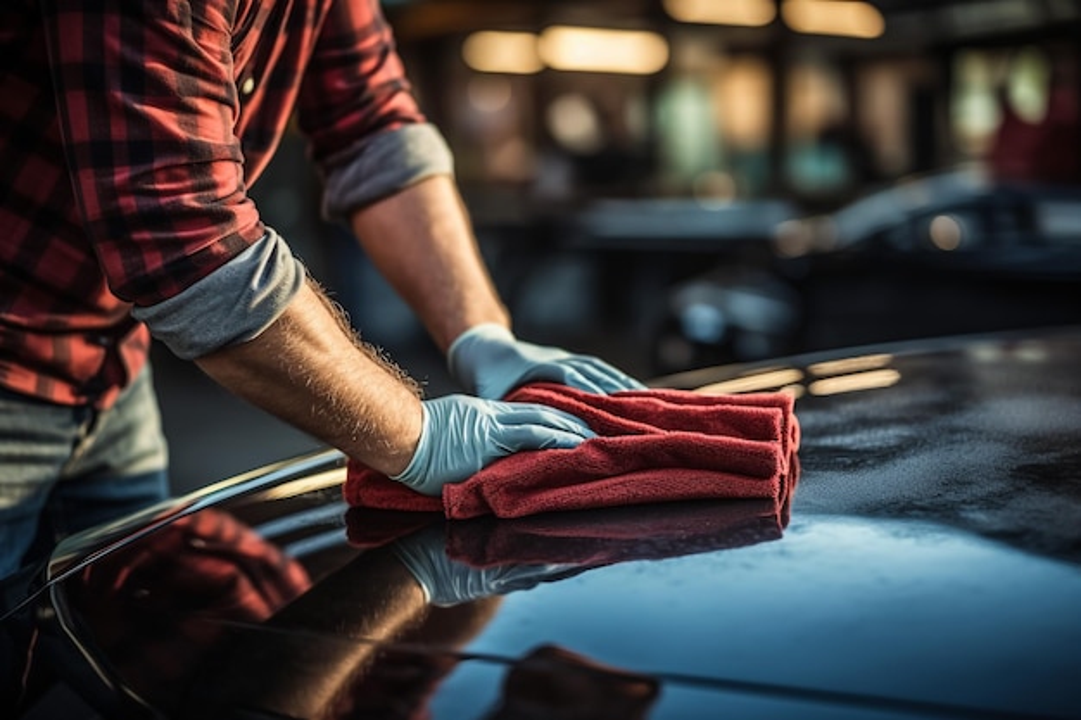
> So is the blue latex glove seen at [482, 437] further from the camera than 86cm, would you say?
yes
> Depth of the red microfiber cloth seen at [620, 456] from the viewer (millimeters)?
1656mm
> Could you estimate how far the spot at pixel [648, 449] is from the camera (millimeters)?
1650mm
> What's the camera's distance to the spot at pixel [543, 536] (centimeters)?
158.3cm
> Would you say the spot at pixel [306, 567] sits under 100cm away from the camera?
no
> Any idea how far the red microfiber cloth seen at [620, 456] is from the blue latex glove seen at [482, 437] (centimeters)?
15.2cm
